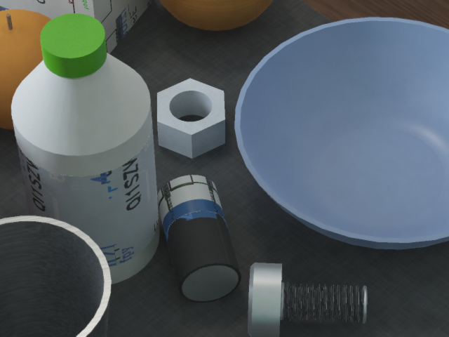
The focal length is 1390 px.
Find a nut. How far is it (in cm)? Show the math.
Position in the image: (191, 104)
Edges: (191, 78), (191, 157)
Apparent size = 157 - 78 = 79 px
True size ~ 4.8 cm
Depth = focal length * true size / apparent size = 1390 * 4.8 / 79 = 84.5 cm
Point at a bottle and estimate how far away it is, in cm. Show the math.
Position in the image: (89, 144)
Edges: (19, 154), (153, 143)
Apparent size = sqrt((153 - 19)**2 + (154 - 143)**2) = 134 px
True size ~ 6.6 cm
Depth = focal length * true size / apparent size = 1390 * 6.6 / 134 = 68.5 cm
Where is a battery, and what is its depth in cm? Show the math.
Position in the image: (198, 239)
Edges: (183, 176), (214, 300)
Apparent size = sqrt((214 - 183)**2 + (300 - 176)**2) = 128 px
True size ~ 6.9 cm
Depth = focal length * true size / apparent size = 1390 * 6.9 / 128 = 74.9 cm
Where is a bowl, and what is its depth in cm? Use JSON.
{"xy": [354, 130], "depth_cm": 80.3}
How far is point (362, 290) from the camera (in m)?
0.707
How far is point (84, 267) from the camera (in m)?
0.642
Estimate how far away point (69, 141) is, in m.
0.657
